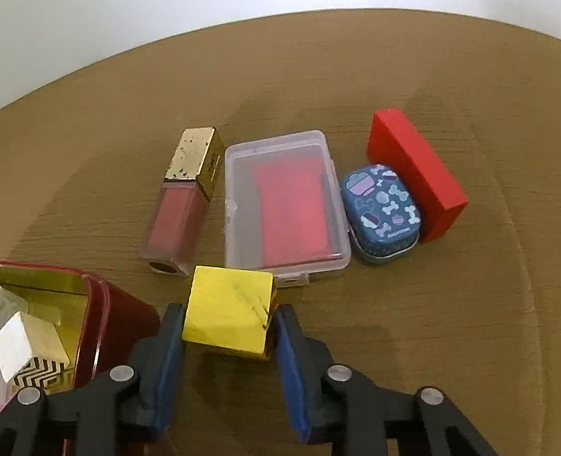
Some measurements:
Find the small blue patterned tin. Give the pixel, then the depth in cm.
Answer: (381, 208), 14.6cm
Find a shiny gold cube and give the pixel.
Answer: (230, 316)
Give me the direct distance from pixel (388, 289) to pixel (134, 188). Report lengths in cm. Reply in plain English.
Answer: Going straight from pixel (388, 289) to pixel (134, 188) covers 17.5cm.
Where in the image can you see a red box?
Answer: (417, 172)
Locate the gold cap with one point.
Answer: (192, 154)
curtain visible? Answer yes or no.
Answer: no
